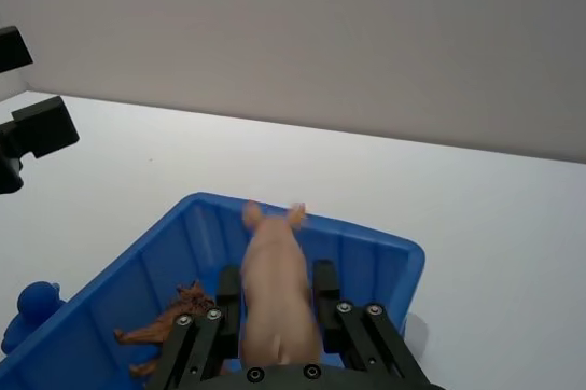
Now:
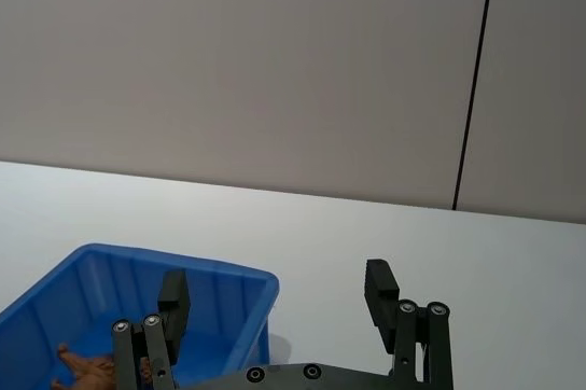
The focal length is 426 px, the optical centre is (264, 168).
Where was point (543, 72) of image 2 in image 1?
out of view
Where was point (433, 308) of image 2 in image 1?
on the gripper
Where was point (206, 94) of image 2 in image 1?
[318, 24]
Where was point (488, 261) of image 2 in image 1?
out of view
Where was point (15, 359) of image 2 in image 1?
[124, 312]
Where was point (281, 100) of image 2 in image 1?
[410, 30]
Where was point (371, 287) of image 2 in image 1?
on the gripper
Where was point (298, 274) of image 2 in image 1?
[429, 238]
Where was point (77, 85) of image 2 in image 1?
[176, 18]
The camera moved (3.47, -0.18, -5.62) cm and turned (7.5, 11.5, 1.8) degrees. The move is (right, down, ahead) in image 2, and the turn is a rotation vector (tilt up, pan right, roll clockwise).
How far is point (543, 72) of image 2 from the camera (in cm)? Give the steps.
In image 1: out of view, so can't triangulate
Estimated depth ~ 44.1 cm
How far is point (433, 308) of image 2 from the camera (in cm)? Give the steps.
In image 1: it moves with the camera, so can't triangulate
Estimated depth ~ 14.1 cm
